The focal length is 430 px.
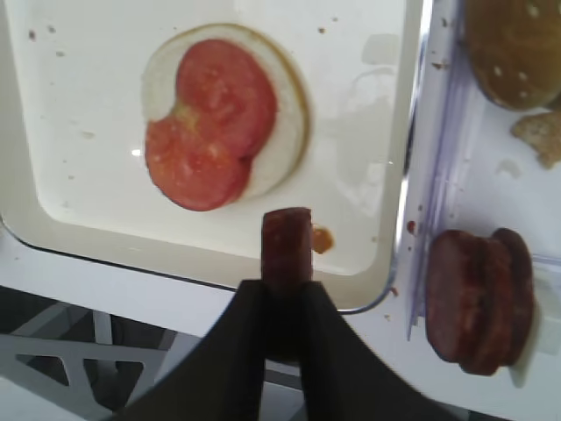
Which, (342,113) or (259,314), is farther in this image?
(342,113)

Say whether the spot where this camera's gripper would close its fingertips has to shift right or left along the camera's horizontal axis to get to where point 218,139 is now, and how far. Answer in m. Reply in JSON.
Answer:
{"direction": "left", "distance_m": 0.033}

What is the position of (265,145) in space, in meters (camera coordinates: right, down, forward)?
(-0.009, -0.027, 0.221)

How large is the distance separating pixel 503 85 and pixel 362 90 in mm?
83

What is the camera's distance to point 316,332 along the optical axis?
0.089m

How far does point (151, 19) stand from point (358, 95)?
0.119 m

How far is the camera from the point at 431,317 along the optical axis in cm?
20.2

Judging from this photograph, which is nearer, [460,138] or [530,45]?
[530,45]

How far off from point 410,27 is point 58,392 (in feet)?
1.449

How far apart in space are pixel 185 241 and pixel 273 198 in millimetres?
70

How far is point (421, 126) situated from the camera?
0.703ft

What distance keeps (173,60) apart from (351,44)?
90mm

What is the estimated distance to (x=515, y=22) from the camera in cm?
12.3

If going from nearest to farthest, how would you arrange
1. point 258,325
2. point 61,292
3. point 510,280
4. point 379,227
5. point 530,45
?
point 258,325
point 530,45
point 510,280
point 379,227
point 61,292

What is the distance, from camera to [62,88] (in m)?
0.264

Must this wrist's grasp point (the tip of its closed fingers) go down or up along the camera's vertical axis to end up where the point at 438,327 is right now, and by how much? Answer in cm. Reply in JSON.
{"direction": "down", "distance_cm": 2.5}

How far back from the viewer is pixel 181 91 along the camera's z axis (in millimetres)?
220

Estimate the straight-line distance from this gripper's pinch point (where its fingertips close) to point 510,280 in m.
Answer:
0.100

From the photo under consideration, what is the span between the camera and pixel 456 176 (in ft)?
0.710

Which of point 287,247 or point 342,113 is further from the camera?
point 342,113

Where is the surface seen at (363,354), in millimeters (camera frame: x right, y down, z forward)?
(15, 29, 80)

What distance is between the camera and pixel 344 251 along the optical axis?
0.802ft

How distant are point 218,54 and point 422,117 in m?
0.105

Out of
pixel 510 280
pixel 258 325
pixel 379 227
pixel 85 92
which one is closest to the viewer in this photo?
pixel 258 325

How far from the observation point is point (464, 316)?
0.172 metres

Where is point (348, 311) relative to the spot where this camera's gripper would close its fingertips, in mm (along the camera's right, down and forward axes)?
(35, 28, 109)

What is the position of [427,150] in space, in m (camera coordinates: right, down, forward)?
(0.073, -0.024, 0.217)
